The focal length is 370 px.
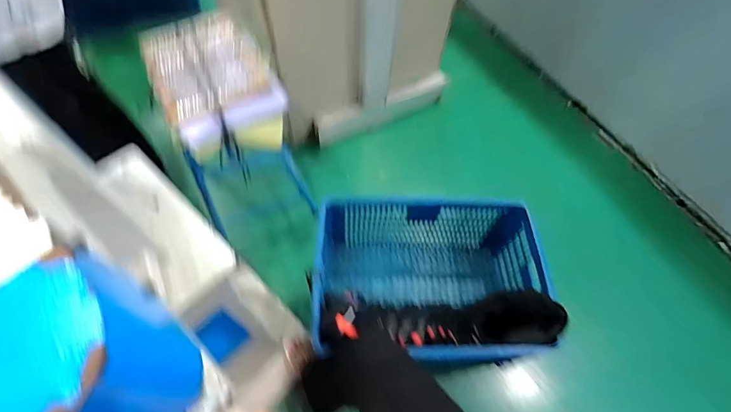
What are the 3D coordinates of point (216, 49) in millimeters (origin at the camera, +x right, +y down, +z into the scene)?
(-365, -383, 919)

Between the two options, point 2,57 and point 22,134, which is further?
point 2,57

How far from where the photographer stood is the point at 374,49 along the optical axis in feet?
4.08

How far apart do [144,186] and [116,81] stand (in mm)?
1548

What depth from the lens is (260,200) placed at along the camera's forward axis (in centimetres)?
135.9

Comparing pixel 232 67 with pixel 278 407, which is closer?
pixel 232 67

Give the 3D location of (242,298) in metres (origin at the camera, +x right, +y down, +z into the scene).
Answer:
(-0.360, 0.270, 1.092)

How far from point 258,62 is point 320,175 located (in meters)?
0.59

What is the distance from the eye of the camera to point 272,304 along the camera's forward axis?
1114mm

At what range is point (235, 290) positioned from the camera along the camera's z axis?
42.98 inches

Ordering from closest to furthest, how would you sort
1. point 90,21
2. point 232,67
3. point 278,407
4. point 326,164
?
point 232,67 < point 278,407 < point 326,164 < point 90,21

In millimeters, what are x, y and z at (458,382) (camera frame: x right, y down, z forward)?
(287, 545, 1148)

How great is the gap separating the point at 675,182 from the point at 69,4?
7.734 ft

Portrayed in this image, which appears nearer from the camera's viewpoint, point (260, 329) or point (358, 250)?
point (260, 329)

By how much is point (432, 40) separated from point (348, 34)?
34.8 centimetres

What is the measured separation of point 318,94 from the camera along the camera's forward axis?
1.30m

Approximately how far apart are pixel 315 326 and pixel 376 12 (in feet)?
3.00

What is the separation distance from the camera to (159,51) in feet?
2.92

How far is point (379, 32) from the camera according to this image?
1.19 meters

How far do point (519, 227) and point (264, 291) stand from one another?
0.77 metres

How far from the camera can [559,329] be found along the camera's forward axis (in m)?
0.85

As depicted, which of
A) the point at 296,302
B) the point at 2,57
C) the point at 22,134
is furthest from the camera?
the point at 296,302

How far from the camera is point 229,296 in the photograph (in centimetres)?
106.5
